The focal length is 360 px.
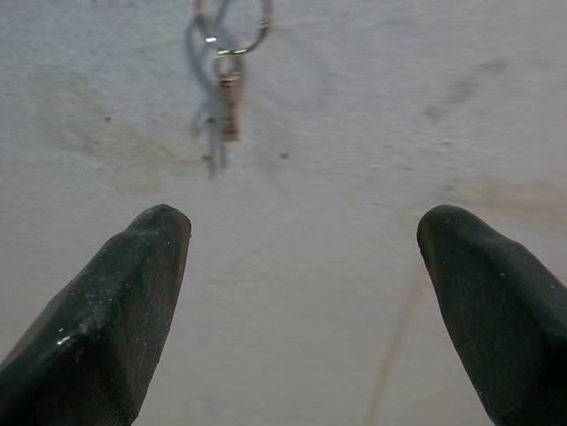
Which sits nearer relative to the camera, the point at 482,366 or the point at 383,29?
the point at 482,366

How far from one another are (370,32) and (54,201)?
0.751 feet

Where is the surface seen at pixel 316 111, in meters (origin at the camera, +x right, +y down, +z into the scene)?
(0.019, -0.055, 0.210)

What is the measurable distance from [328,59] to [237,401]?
12.90 inches

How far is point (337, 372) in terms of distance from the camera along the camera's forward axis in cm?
33.1

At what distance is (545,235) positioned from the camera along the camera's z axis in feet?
0.814

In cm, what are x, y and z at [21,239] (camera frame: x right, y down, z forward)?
(-19.3, 2.4, 26.7)

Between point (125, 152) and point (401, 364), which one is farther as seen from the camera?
point (401, 364)

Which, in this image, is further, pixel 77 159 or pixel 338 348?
pixel 338 348

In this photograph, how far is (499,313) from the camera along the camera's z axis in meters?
0.067

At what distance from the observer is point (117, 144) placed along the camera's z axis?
226 millimetres

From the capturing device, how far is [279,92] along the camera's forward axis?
0.673 feet

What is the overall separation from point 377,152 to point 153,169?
0.143 m

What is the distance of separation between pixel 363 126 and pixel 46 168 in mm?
205

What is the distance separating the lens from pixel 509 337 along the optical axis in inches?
2.54

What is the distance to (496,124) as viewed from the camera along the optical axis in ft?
0.684

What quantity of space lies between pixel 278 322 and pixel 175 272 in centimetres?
22.7

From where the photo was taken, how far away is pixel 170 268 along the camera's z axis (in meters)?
0.084

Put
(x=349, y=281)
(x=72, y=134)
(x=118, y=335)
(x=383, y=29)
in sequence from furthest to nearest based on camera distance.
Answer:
1. (x=349, y=281)
2. (x=72, y=134)
3. (x=383, y=29)
4. (x=118, y=335)

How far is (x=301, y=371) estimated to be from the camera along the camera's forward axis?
0.333 meters

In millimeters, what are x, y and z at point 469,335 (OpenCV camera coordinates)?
(40, 28, 77)

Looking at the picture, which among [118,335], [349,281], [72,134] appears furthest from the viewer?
[349,281]

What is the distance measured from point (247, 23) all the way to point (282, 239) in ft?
0.452
